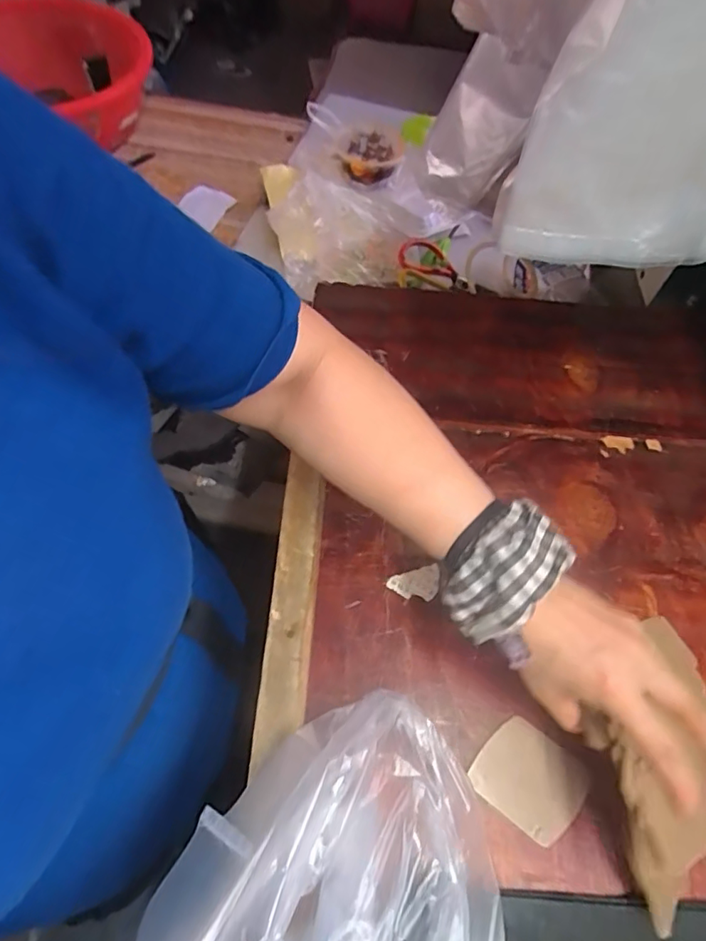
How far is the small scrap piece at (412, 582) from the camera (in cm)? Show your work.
Edge pixels: (386, 587), (439, 571)
Physical size: about 4.6 cm
Apparent size = sqrt((439 - 386)^2 + (587 - 571)^2) = 55 px
Focal length: about 540 px
Depth = focal length * physical size / apparent size = 540 * 4.6 / 55 = 45.2 cm
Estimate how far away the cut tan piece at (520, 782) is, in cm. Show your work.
Edge pixels: (484, 743), (576, 818)
Physical size: about 8.3 cm
Apparent size = sqrt((576 - 484)^2 + (818 - 743)^2) = 119 px
Depth = focal length * physical size / apparent size = 540 * 8.3 / 119 = 37.7 cm
